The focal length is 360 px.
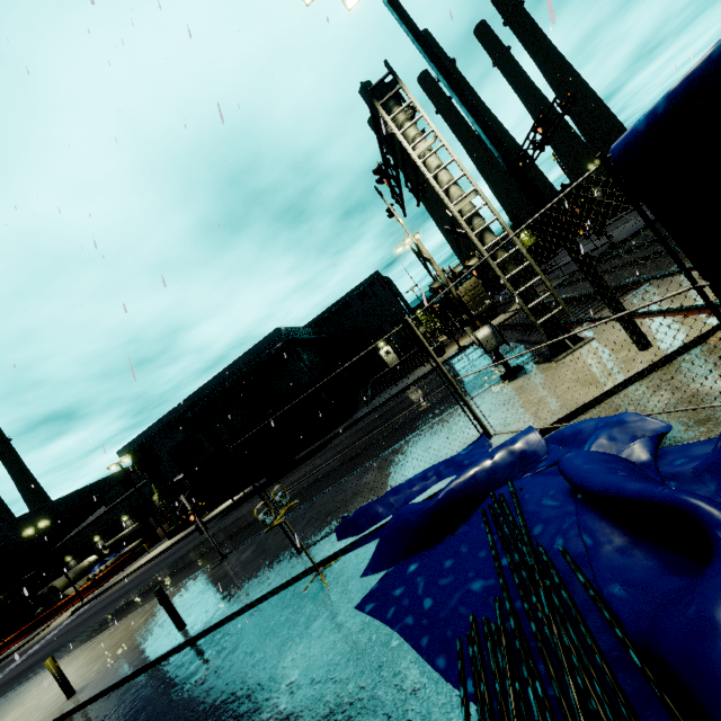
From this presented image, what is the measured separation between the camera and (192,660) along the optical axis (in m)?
7.36

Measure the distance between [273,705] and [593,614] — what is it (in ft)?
13.4

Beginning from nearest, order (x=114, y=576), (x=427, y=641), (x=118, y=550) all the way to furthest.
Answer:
(x=427, y=641), (x=114, y=576), (x=118, y=550)

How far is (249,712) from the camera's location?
4.74 metres

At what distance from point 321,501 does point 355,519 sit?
176 inches

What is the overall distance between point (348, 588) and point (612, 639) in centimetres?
423

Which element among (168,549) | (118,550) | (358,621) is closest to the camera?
(358,621)

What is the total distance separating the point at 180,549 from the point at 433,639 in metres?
29.6

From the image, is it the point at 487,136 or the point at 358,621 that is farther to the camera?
the point at 487,136

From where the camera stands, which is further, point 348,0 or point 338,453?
point 338,453

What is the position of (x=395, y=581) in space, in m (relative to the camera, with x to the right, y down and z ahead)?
(0.51, 3.18, 5.18)

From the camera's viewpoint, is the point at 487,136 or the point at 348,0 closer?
the point at 487,136

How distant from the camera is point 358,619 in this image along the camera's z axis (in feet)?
16.6

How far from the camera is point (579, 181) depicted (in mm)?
3998

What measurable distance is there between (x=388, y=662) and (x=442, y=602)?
865mm

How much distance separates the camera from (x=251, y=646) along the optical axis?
20.7 feet

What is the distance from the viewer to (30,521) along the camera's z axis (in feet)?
183

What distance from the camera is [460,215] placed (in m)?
9.70

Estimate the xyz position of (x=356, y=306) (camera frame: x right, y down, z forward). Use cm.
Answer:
(-69, -933, 6288)

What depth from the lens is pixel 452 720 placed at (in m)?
3.00

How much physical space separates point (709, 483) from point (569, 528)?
51.1 inches

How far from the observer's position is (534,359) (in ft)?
36.0

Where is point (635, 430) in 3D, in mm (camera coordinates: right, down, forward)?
(3525, 901, 4613)
